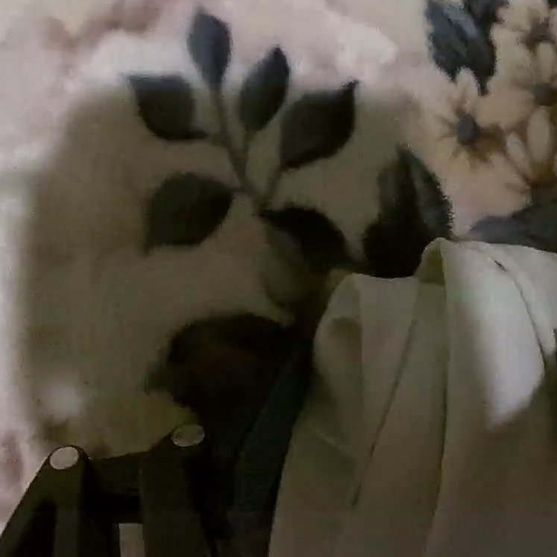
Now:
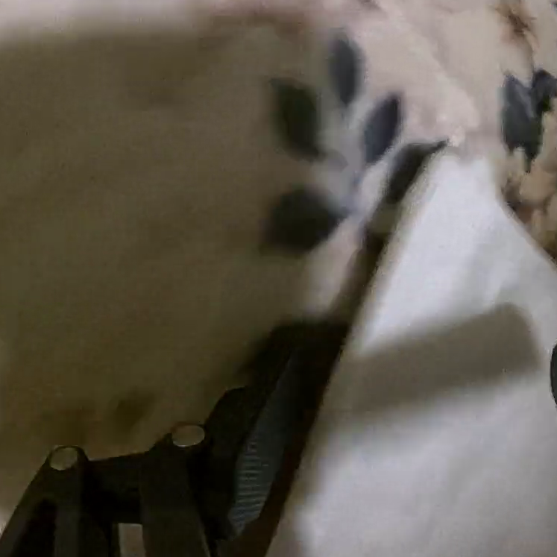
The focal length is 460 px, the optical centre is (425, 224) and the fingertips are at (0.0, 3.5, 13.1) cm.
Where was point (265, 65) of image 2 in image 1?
[120, 66]
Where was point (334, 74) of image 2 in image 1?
[196, 52]
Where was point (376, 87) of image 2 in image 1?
[247, 50]
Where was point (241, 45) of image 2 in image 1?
[95, 58]
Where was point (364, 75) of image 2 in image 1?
[232, 42]
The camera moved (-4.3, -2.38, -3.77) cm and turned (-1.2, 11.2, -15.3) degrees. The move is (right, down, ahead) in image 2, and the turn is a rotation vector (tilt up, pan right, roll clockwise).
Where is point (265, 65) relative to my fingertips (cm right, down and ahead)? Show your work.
In image 1: (120, 66)
Lens distortion: too large to triangulate
Depth ≈ 12.4 cm
Right of the camera ≈ -4.7 cm
Down from the camera ≈ -4.7 cm
Offset = (right, down, depth) − fingertips = (-4.7, -4.7, 12.4) − (0.0, 3.5, 13.1) = (-4.7, -8.2, -0.7) cm
Between the fingers? no
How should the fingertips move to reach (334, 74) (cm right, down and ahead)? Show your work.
In image 1: (196, 52)
Lens distortion: too large to triangulate
Depth ≈ 13.9 cm
Right of the camera ≈ -2.9 cm
Down from the camera ≈ -4.8 cm
Offset = (right, down, depth) − fingertips = (-2.9, -4.8, 13.9) − (0.0, 3.5, 13.1) = (-2.9, -8.3, 0.8) cm
Between the fingers? no
